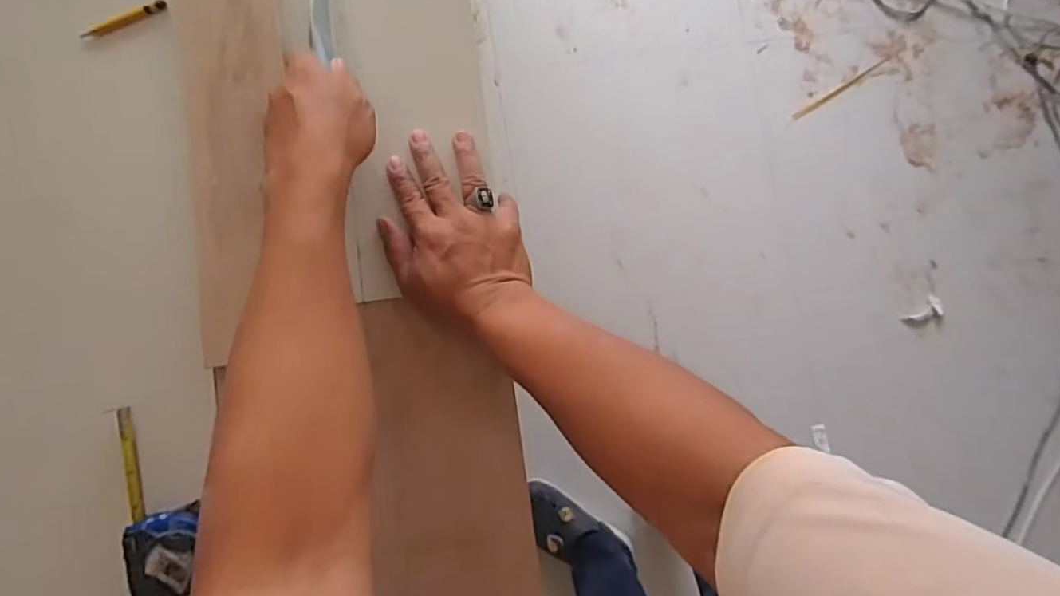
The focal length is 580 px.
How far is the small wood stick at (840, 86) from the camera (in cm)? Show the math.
Edges: (791, 118), (888, 59)
True size ≈ 27.3 cm
Apparent size = √((888 − 791)² + (118 − 59)²) = 114 px
Depth = focal length × true size / apparent size = 580 × 27.3 / 114 = 138.9 cm
